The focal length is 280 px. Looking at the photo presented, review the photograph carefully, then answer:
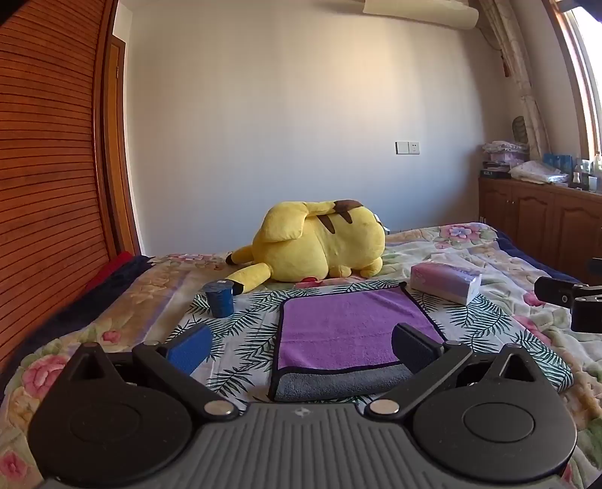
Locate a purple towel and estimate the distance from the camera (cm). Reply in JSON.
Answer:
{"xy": [349, 331], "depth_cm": 48.1}

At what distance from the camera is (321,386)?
13.43 inches

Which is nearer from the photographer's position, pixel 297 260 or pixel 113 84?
pixel 297 260

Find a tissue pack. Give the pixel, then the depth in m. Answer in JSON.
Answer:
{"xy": [445, 280], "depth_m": 0.552}

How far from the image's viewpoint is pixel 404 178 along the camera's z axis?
1731 millimetres

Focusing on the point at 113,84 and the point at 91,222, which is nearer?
the point at 91,222

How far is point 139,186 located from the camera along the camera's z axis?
1692 mm

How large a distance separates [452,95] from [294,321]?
1969 millimetres

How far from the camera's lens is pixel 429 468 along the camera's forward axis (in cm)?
3.9

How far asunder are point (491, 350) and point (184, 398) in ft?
1.545

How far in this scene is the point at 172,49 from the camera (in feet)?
4.567

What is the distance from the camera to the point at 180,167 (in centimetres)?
167.3

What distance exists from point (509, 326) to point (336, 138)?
1.541m

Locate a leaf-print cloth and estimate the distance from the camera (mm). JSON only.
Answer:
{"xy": [245, 327], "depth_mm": 535}

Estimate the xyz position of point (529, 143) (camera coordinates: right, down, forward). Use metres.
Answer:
(1.524, -0.791, 1.303)

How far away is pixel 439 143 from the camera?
1.654 metres

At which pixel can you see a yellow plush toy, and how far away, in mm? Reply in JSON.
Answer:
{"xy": [316, 245], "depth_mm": 773}

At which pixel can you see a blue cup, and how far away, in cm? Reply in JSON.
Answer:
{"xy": [220, 298], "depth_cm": 56.1}

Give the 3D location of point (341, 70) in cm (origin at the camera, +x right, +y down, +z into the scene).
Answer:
(24.2, -124.0, 151.2)

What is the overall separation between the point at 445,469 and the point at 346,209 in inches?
31.23

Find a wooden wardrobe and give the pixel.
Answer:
[45, 187]

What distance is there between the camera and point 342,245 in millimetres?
781

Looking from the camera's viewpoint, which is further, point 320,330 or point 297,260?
point 297,260
